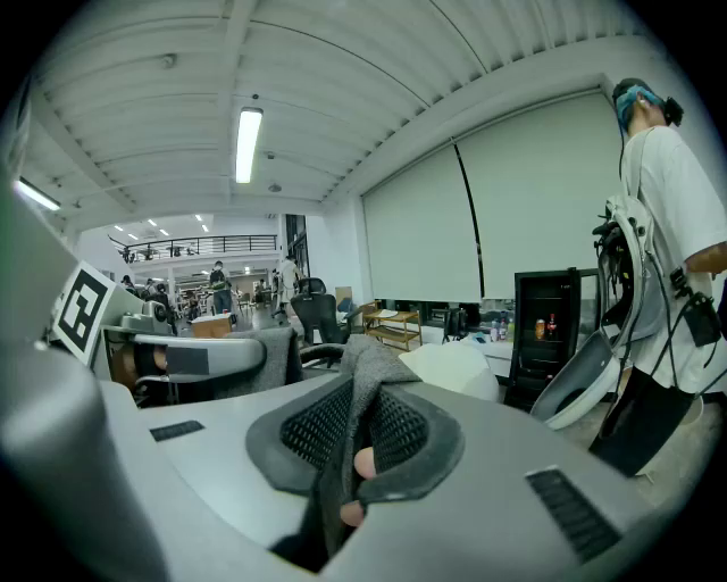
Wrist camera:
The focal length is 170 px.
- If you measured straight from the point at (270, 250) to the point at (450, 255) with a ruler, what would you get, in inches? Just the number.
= 205.1
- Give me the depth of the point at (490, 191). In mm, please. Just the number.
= 1273
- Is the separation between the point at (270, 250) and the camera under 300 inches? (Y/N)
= Y
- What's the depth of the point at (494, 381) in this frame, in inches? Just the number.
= 33.7
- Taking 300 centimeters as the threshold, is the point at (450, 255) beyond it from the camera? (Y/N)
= N
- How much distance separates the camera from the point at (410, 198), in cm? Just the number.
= 201.2
